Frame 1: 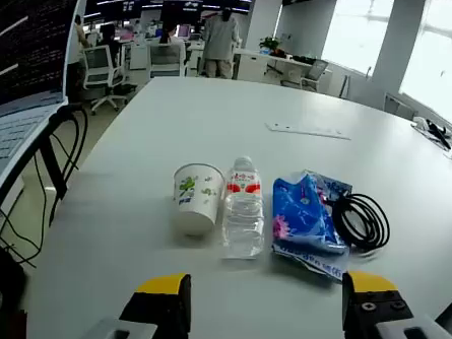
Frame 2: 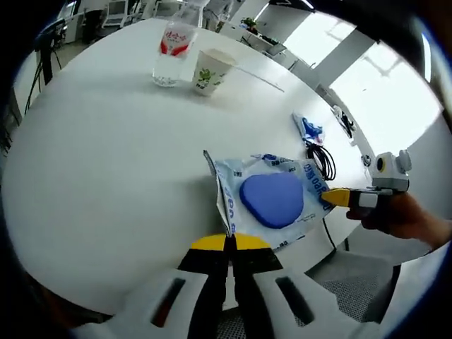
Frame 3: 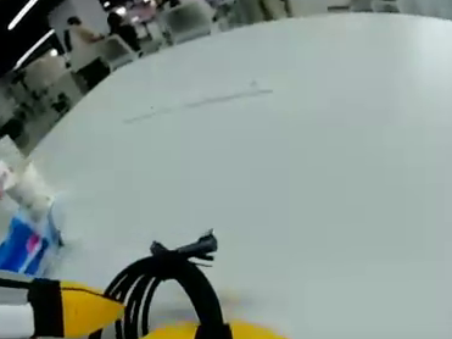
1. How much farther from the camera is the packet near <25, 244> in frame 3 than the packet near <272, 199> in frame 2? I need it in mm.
88mm
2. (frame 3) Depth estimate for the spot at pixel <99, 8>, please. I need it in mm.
3445mm
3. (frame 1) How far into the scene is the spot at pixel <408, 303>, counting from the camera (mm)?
176mm
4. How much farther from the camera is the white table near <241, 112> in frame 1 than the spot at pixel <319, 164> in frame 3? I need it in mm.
436mm
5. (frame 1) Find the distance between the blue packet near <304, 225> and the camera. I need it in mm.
259mm
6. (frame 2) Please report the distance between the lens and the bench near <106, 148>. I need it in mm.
131mm
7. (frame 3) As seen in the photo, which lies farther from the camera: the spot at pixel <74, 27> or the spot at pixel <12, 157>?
the spot at pixel <74, 27>
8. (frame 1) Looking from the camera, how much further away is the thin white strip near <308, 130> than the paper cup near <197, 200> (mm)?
366mm
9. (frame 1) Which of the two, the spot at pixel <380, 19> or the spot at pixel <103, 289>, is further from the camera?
the spot at pixel <380, 19>
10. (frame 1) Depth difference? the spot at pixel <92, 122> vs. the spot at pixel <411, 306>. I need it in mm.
2062mm
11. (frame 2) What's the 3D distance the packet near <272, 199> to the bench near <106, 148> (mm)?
212mm
